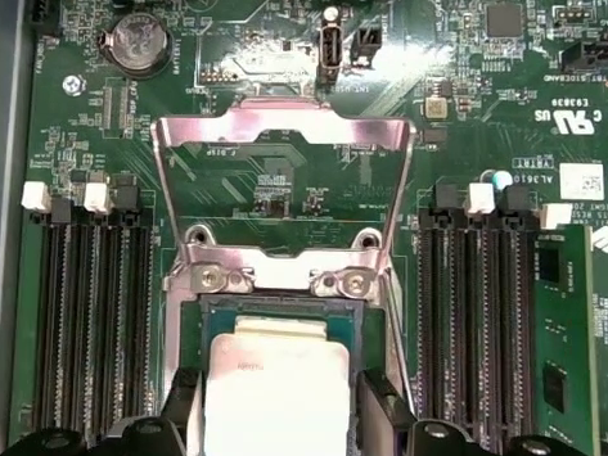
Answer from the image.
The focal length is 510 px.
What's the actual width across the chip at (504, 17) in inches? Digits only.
0.4
